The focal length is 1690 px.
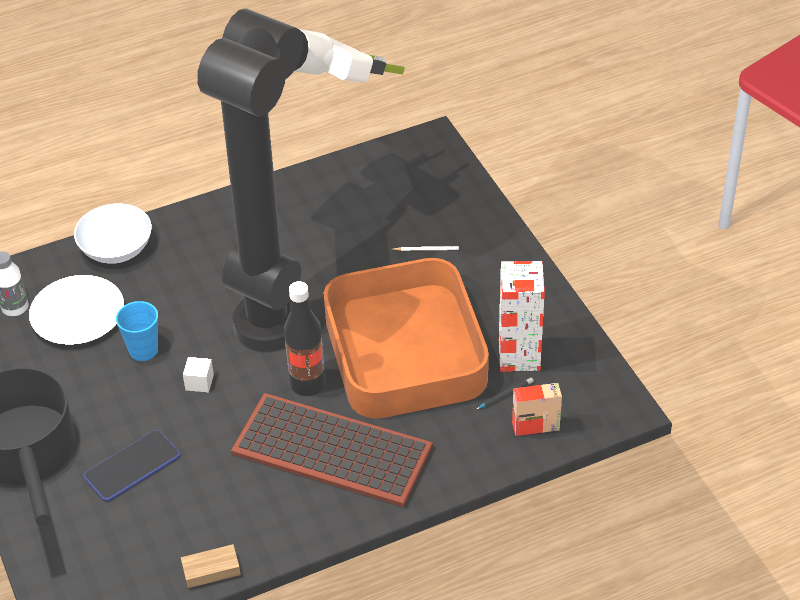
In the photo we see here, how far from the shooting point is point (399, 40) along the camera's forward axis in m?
4.601

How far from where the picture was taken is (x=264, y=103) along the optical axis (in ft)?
8.276

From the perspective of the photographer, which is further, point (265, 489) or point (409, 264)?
point (409, 264)

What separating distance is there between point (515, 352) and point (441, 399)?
14.8 centimetres

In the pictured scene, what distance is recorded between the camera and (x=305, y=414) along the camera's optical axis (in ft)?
9.112

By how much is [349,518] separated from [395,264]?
0.501 meters

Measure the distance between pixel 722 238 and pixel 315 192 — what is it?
129.2cm

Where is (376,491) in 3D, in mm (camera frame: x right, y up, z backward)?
(-37, -303, -2667)

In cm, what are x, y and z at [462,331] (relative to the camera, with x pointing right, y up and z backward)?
(10.8, -5.4, -290.9)

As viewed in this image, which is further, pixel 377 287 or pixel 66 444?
pixel 377 287

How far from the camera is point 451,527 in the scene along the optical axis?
3.497m

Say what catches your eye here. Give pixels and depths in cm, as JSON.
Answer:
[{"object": "box", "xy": [536, 409], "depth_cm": 271.1}, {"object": "bottle", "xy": [303, 344], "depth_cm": 272.7}]

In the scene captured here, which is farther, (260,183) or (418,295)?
(418,295)

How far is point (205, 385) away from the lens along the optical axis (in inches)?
111.04

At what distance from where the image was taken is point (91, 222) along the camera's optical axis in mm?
3076

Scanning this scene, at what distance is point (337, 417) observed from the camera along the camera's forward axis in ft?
9.080

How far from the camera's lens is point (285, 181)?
3.183m

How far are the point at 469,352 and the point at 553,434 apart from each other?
0.728 feet
